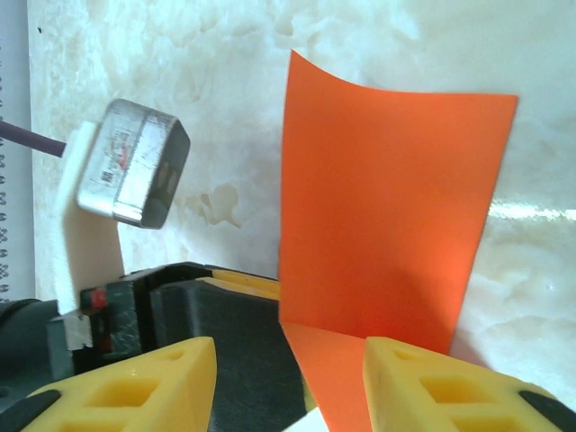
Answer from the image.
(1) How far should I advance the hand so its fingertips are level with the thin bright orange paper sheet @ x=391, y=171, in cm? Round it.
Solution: 7 centimeters
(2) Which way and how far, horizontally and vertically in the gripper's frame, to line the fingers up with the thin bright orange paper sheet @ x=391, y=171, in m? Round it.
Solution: right: 0.04 meters, up: 0.03 meters
